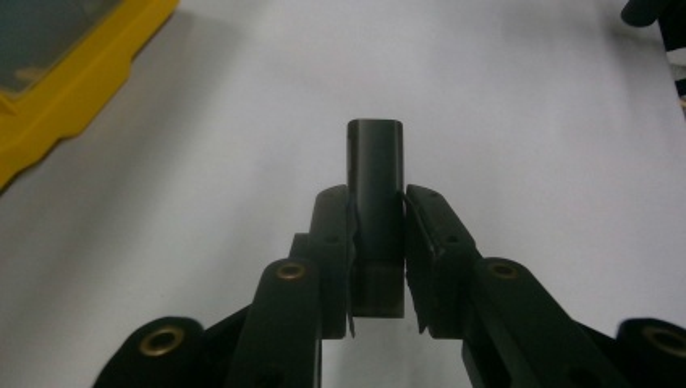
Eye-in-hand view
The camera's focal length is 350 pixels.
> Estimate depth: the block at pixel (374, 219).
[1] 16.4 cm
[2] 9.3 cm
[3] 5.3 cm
2
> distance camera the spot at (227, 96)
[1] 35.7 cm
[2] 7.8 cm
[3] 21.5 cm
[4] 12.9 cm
3
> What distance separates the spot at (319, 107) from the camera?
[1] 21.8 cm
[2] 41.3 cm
1
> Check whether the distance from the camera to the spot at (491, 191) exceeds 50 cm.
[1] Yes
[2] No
2
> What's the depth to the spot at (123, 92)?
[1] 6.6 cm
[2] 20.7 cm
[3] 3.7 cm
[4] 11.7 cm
2
